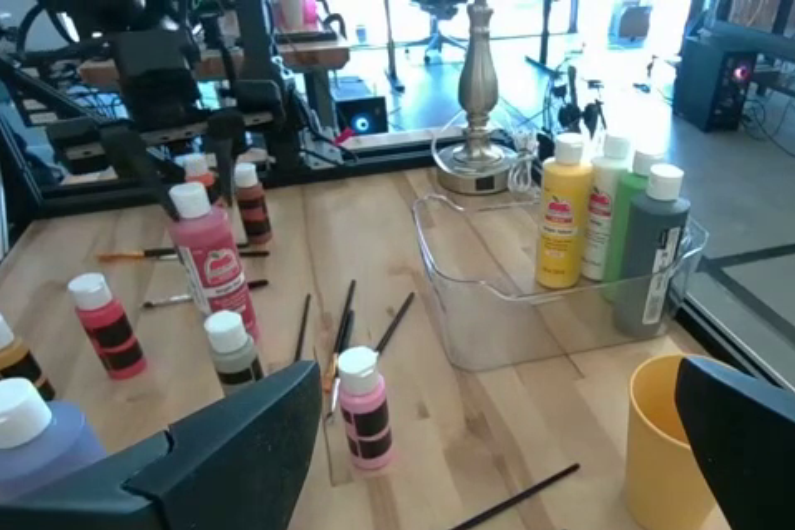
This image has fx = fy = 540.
When swapping the white cap located at column 5, row 409 and the yellow paint bottle located at column 566, row 171, which object travels toward the right of the frame: the yellow paint bottle located at column 566, row 171 or the white cap located at column 5, row 409? The white cap.
If you crop this photo from the top edge downward, is the white cap located at column 5, row 409 the last of the two to be cut away, compared with the yellow paint bottle located at column 566, row 171? Yes.
If a person has spotted the white cap located at column 5, row 409, is looking rightward in the picture the right advice for finding the yellow paint bottle located at column 566, row 171? Yes.
